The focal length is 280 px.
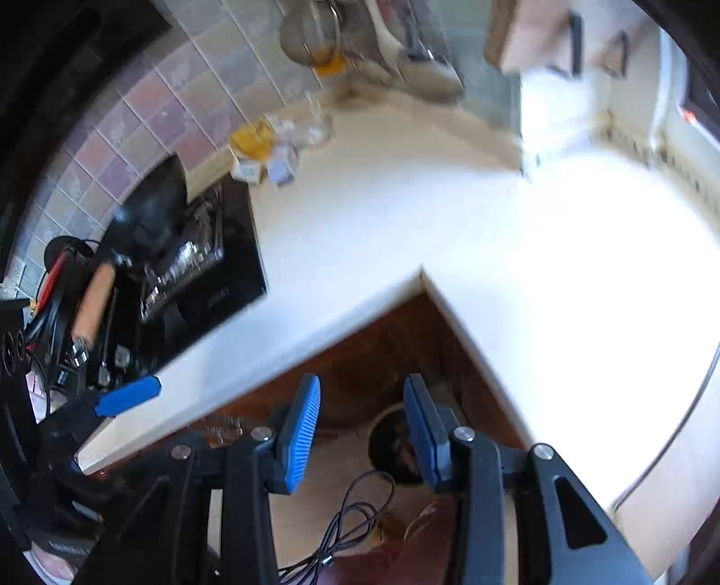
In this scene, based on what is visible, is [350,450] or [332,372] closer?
[332,372]

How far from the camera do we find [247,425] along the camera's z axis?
43.2cm

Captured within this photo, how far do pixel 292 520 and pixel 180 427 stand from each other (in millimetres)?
814

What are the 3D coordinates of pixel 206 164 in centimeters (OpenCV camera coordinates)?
(-36.8, -34.4, 51.9)

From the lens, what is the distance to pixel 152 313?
0.362m

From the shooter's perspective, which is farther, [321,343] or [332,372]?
[332,372]

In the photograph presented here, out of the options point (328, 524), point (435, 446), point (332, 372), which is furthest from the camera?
point (328, 524)

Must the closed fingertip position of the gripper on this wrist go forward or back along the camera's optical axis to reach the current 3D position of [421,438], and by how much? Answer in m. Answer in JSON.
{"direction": "back", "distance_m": 0.045}

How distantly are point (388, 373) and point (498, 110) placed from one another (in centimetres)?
46.7

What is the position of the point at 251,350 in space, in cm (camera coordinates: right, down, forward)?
(-11.4, 4.4, 26.9)

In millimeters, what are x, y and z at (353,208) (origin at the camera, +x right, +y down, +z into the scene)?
(-8, -118, 308)

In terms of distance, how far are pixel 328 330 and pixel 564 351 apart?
0.209 meters

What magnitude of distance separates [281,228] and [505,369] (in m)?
0.303

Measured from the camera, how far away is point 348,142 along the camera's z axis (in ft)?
1.278

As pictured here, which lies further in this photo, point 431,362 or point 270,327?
point 431,362

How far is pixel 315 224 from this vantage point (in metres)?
0.318

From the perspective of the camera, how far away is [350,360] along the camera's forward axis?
0.391 metres

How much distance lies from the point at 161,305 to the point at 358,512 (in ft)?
2.878

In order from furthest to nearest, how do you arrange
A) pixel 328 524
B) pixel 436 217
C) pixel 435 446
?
pixel 328 524 → pixel 436 217 → pixel 435 446

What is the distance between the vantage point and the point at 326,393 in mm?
466

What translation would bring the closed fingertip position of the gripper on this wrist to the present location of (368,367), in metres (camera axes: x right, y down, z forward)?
(0.013, 0.061, 0.317)

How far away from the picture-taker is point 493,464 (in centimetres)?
6.1

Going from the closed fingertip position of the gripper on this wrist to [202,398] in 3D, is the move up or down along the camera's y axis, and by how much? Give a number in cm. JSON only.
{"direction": "down", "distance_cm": 6.8}

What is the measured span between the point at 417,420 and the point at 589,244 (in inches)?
9.76

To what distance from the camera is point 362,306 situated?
0.253 m

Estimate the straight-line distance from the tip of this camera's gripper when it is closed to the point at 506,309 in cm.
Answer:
14.2

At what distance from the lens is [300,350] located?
27.0cm
